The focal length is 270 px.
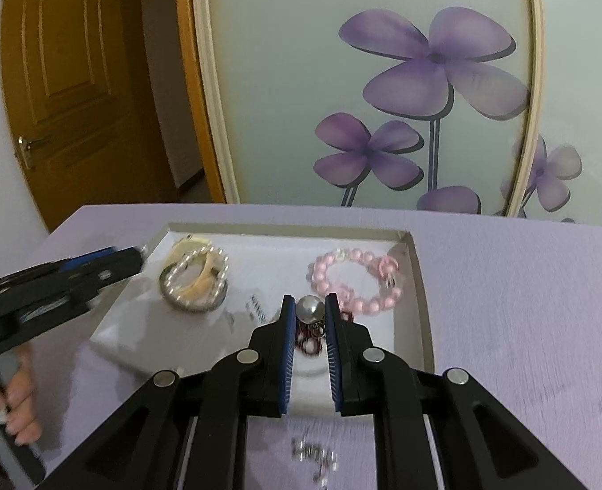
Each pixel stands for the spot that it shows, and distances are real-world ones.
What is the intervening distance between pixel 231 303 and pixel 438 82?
23.88 inches

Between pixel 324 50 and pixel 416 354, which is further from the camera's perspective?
pixel 324 50

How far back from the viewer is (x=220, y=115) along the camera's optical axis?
0.630m

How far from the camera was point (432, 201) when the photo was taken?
67.2 cm

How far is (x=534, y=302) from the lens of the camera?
0.650 ft

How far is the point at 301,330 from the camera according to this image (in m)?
0.214

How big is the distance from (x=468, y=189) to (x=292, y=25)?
60.1 centimetres

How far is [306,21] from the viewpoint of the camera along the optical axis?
456 mm

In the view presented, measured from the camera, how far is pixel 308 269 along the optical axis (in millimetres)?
276

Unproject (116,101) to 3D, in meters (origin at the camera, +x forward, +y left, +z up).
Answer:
(1.161, 1.087, 0.817)

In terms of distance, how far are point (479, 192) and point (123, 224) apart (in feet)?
2.692

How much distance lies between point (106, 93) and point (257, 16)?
1.208m

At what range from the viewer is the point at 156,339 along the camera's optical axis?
0.715 feet

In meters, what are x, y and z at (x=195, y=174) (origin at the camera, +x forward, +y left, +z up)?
(2.299, 0.960, 0.633)

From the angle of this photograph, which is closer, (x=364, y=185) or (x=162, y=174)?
(x=364, y=185)

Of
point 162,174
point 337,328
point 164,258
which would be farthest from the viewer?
point 162,174

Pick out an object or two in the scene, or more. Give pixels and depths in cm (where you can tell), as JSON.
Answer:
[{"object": "lilac tablecloth", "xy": [532, 300], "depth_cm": 20.0}, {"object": "pink bead bracelet", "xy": [346, 279]}, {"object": "large grey pearl pendant", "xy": [309, 308], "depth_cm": 12.2}]

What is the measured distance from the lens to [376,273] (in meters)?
0.258
